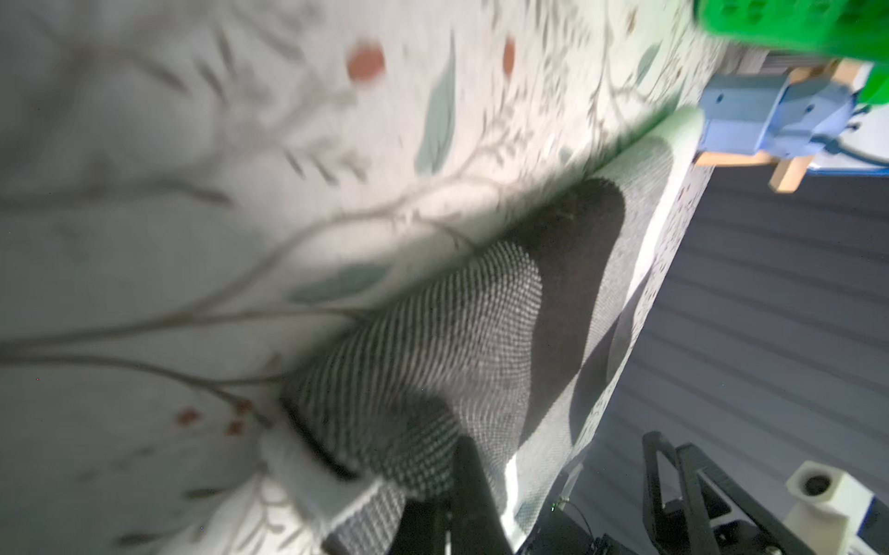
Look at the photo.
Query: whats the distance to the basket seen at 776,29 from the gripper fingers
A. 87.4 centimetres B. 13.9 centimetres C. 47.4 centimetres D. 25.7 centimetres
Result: D. 25.7 centimetres
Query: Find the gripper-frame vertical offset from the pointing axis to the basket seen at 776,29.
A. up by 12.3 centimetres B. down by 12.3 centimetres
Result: A. up by 12.3 centimetres
